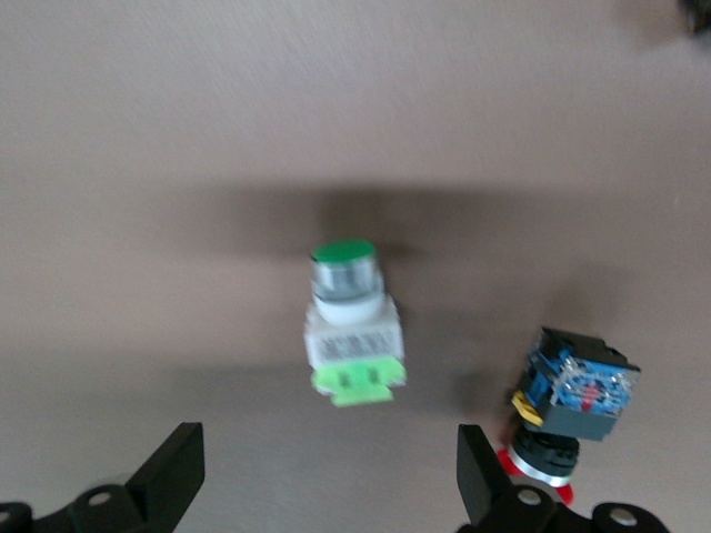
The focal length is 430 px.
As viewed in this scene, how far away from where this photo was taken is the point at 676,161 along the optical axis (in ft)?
0.579

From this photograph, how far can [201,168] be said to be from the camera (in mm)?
167

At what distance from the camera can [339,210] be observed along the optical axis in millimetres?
176

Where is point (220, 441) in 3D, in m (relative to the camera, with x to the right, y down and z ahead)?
(-0.069, 0.085, 0.214)

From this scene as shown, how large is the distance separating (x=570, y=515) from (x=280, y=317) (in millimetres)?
129

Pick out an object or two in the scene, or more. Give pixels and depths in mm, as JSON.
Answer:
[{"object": "red-capped black switch", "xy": [572, 405], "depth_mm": 183}]

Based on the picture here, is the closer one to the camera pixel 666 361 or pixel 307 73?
pixel 307 73

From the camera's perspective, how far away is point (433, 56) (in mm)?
158

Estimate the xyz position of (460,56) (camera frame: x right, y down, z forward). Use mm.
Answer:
(38, -80, 158)

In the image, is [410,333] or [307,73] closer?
[307,73]

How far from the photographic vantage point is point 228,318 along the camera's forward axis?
19.1cm

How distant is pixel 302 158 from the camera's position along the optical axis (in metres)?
0.168

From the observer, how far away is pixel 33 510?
222mm

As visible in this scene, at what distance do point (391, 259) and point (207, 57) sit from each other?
0.104 metres

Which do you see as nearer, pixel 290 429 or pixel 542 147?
pixel 542 147

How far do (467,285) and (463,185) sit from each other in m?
0.045

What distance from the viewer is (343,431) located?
8.50 inches

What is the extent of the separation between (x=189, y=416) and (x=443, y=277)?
5.46 inches
